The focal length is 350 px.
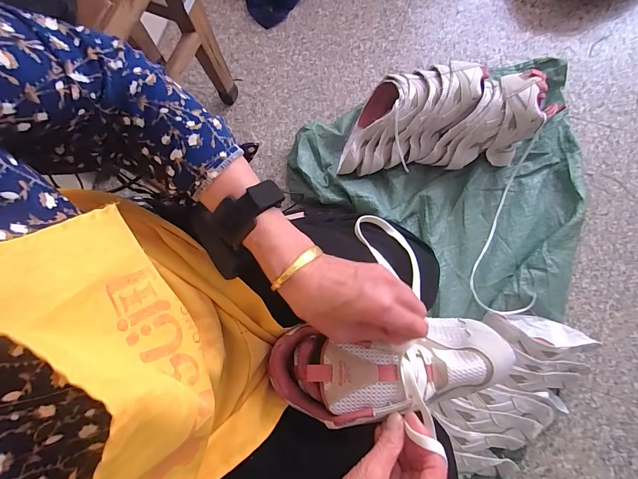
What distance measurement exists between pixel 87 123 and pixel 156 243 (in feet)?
0.39

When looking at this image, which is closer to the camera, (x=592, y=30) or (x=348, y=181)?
(x=348, y=181)

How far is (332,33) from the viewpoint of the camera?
966 millimetres

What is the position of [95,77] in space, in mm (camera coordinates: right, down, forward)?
(-160, -116, 249)

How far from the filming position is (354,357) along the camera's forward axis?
0.34 m

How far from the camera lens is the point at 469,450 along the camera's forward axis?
1.981 feet

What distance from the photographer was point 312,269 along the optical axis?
299 mm

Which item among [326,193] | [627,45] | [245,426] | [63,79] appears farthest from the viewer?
[627,45]

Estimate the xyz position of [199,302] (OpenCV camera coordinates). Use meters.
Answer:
(-0.112, 0.059, 0.324)

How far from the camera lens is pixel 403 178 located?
2.694ft

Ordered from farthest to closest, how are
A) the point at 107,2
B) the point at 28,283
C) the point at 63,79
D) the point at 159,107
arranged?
1. the point at 107,2
2. the point at 159,107
3. the point at 63,79
4. the point at 28,283

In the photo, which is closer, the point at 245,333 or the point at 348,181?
the point at 245,333

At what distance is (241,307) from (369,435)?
0.18m

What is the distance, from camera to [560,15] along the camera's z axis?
38.47 inches

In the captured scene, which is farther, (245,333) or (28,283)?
(245,333)

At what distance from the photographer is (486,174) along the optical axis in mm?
838

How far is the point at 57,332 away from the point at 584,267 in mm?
978

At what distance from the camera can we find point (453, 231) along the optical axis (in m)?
0.81

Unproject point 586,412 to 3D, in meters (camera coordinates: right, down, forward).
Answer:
(0.570, 0.369, 0.739)

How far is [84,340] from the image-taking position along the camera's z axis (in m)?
0.21

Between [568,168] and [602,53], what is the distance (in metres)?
0.38

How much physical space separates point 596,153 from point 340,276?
91.6 centimetres

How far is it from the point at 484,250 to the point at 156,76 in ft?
2.44
